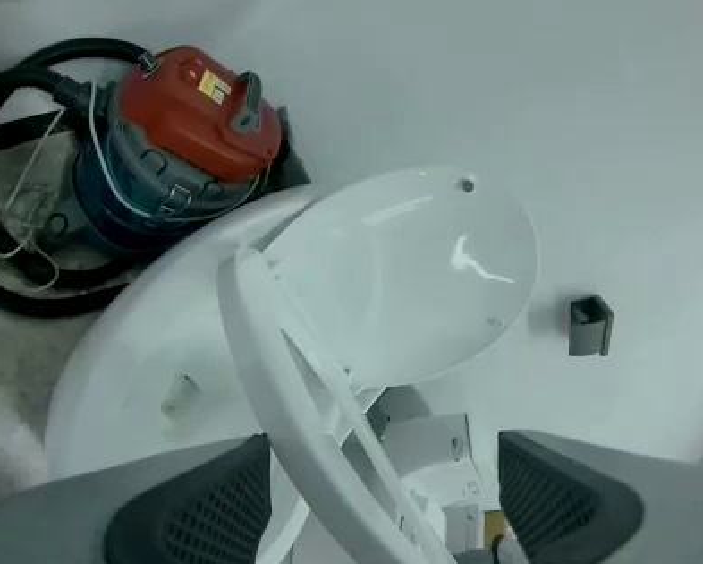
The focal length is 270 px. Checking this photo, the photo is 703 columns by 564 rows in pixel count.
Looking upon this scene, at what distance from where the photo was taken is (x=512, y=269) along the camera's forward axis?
1.320 ft

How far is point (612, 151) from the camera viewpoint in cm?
47.9

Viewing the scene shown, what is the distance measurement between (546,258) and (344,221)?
639 mm

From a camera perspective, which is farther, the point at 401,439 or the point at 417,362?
the point at 401,439

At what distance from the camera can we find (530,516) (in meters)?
0.05

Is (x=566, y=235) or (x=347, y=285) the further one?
(x=566, y=235)

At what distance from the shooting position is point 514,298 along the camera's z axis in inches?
16.63

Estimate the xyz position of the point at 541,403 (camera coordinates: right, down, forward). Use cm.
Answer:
(80.6, 51.9, 91.6)

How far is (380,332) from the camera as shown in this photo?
1.530 feet

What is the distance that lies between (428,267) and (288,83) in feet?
2.06

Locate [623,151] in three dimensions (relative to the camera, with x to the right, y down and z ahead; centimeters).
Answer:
(68.8, -36.7, 46.7)

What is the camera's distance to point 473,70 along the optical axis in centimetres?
51.8

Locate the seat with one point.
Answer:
[312, 409]

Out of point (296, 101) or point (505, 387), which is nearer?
point (296, 101)

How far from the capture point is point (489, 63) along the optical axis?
498mm

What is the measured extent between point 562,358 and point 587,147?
0.73 m

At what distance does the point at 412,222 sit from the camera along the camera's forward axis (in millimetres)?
382

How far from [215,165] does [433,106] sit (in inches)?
19.89
